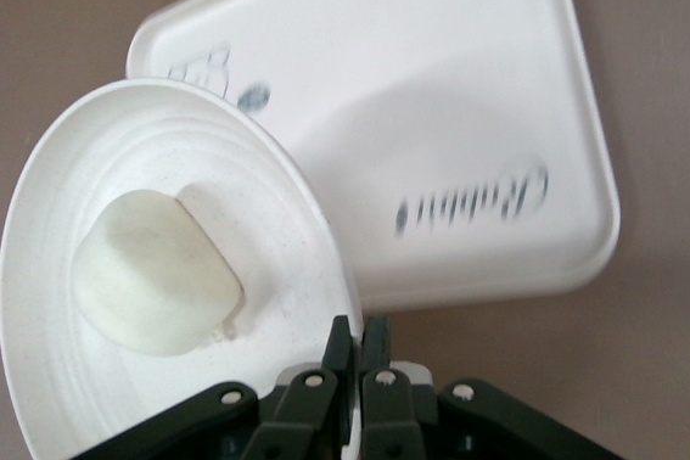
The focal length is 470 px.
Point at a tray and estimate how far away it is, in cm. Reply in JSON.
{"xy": [461, 96], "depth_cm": 24.3}
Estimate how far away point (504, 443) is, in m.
0.09
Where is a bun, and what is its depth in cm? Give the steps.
Location: (151, 269)
Opposite edges: (96, 224), (209, 337)
Span in the image = √((209 - 96)² + (337 - 224)²) = 160 px
True span ≈ 6.1 cm
Depth = focal length · true span / span in the image = 470 · 6.1 / 160 = 17.9 cm
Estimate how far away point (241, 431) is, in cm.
10.5
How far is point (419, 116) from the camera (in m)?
0.25
